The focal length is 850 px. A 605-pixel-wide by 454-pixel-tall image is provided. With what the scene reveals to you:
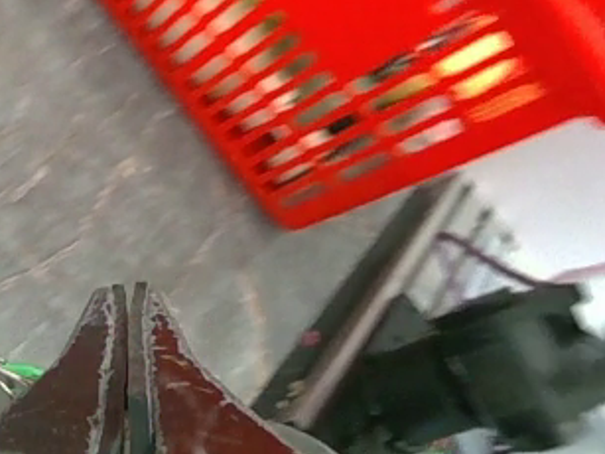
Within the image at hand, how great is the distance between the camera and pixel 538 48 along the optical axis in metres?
0.444

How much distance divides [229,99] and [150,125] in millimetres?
53

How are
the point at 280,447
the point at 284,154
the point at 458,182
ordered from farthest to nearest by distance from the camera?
the point at 458,182, the point at 284,154, the point at 280,447

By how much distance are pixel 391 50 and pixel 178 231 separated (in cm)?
16.3

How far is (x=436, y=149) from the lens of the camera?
1.661 ft

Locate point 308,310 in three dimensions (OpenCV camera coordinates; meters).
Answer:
(0.001, 0.056, 0.582)

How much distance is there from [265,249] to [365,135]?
0.343ft

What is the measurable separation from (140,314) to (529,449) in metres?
0.410

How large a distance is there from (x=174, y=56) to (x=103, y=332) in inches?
17.97

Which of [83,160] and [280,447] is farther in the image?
[83,160]

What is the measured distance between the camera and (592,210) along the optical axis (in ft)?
2.648

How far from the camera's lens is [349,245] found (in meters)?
0.651

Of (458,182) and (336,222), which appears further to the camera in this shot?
(458,182)

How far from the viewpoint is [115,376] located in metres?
0.101

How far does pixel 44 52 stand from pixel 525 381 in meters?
0.333

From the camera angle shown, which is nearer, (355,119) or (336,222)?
(355,119)

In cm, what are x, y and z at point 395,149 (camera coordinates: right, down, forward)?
(5.2, -4.6, 51.9)

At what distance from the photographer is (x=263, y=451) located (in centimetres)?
8.2

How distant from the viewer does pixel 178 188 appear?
21.12 inches

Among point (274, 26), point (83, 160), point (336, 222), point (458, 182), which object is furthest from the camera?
point (458, 182)

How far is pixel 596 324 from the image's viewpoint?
52.0 cm

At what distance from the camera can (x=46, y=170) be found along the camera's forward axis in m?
0.461

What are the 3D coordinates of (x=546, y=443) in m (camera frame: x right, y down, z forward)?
(0.128, 0.116, 0.492)
